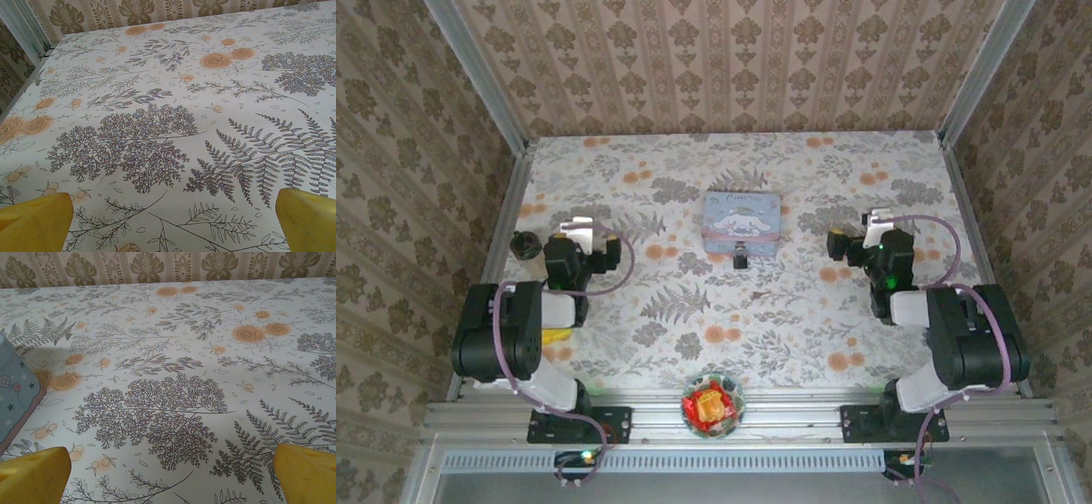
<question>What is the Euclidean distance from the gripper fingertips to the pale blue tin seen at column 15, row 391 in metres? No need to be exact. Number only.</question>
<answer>0.18</answer>
